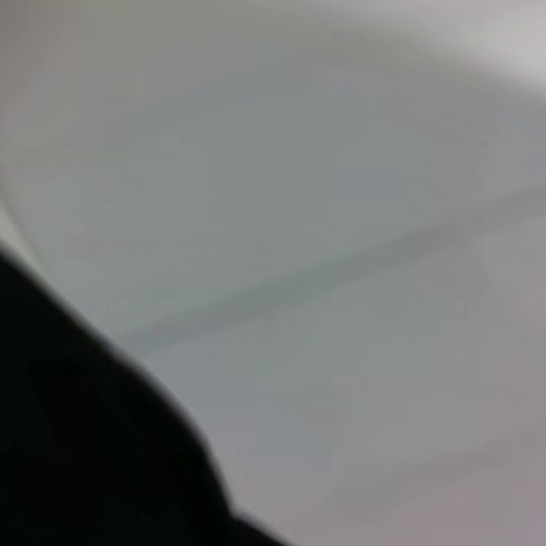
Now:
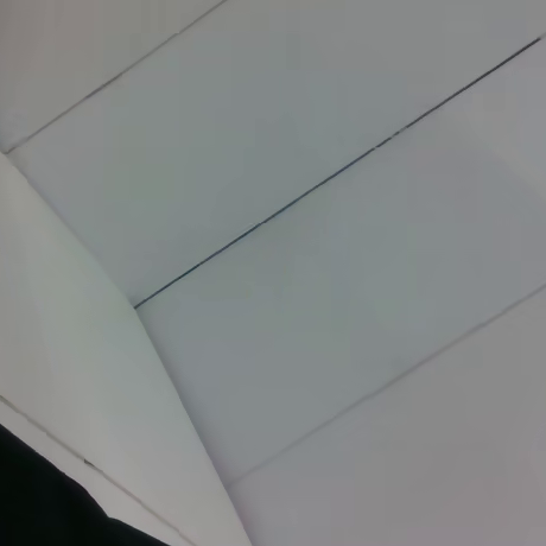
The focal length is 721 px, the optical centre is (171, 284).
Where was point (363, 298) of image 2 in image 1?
[339, 404]
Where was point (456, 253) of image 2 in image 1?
[450, 379]
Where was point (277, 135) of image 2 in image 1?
[284, 207]
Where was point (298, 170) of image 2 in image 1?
[300, 247]
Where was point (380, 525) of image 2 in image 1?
out of view
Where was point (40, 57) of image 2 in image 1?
[42, 70]
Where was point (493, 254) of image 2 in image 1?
[489, 390]
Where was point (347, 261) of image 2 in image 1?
[330, 359]
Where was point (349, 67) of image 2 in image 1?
[377, 152]
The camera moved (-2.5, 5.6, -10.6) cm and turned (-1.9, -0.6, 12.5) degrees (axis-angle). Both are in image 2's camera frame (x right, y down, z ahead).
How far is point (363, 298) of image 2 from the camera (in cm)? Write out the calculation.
In image 1: (339, 404)
Lens distortion: small
With the camera's turn undone = (339, 404) rotated by (1.9, 0.6, -12.5) degrees = (366, 340)
Disparity in y = 340 − 298 = 42 px
Pixels from centre = 340 − 284 = 56 px
Depth = (focal length × move down − pixels from centre × move ahead) ÷ disparity = (721 × 5.6 − 56 × (-10.6)) ÷ 42 = (4037.6 − (-593.6)) ÷ 42 = 4631.2 ÷ 42 = 110.3 cm
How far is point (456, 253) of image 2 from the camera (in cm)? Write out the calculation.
In image 1: (450, 379)
Lens distortion: small
With the camera's turn undone = (450, 379) rotated by (1.9, 0.6, -12.5) degrees = (469, 292)
Disparity in y = 292 − 253 = 39 px
Pixels from centre = 292 − 284 = 8 px
Depth = (focal length × move down − pixels from centre × move ahead) ÷ disparity = (721 × 5.6 − 8 × (-10.6)) ÷ 39 = (4037.6 − (-84.8)) ÷ 39 = 4122.4 ÷ 39 = 105.7 cm
